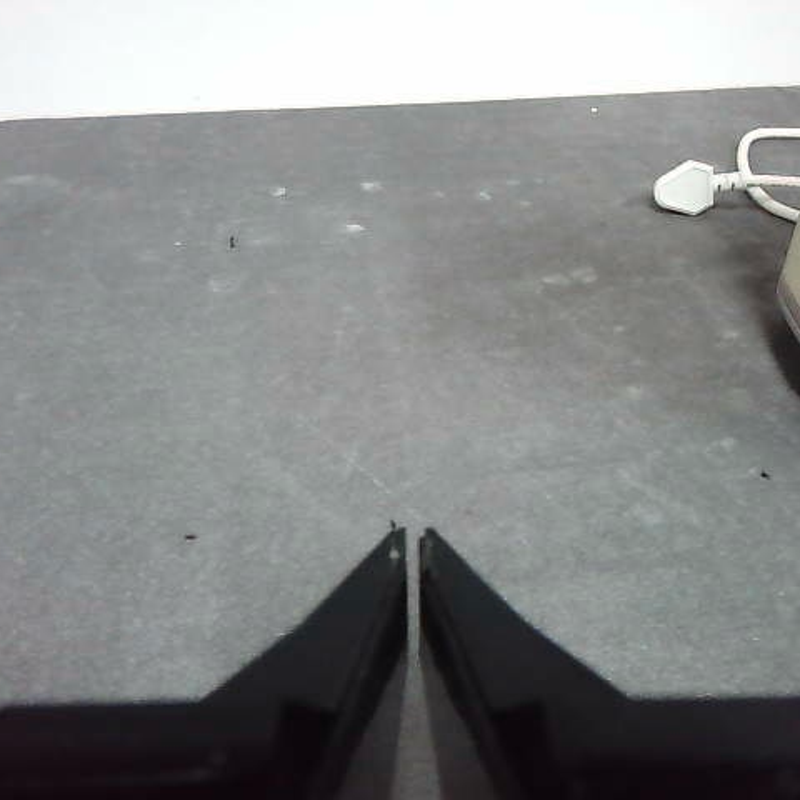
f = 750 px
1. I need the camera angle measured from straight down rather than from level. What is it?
53 deg.
